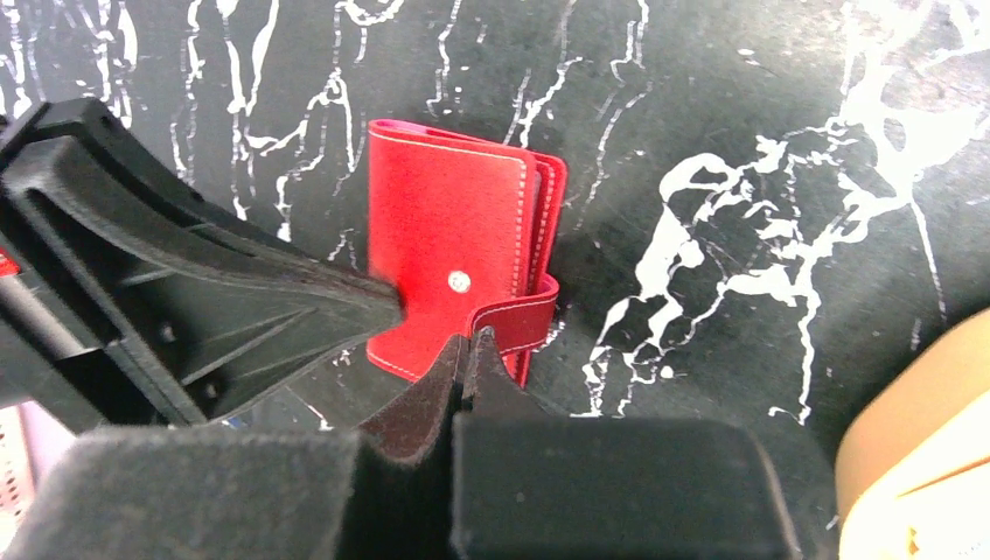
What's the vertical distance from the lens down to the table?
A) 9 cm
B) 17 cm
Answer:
B
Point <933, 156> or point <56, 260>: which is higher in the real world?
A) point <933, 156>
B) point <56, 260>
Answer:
B
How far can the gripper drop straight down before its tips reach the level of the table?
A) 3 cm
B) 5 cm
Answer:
B
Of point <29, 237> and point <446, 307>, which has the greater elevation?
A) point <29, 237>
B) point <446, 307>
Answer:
A
